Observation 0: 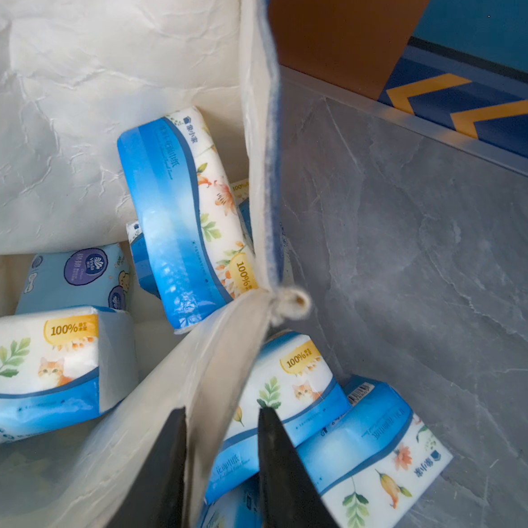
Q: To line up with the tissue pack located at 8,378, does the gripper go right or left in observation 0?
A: left
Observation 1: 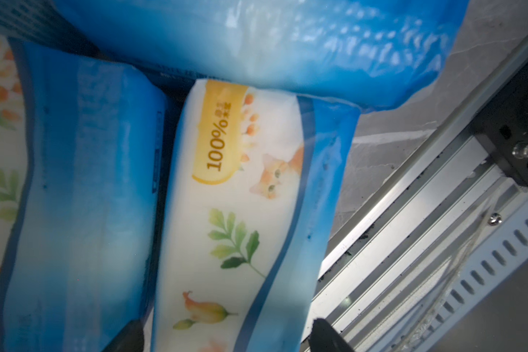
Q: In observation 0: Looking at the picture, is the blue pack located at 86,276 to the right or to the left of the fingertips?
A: left
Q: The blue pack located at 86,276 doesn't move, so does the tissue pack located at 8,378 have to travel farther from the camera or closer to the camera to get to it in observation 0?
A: farther
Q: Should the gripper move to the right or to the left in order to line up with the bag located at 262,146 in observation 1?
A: right
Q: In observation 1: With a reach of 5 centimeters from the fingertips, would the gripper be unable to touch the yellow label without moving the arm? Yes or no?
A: yes
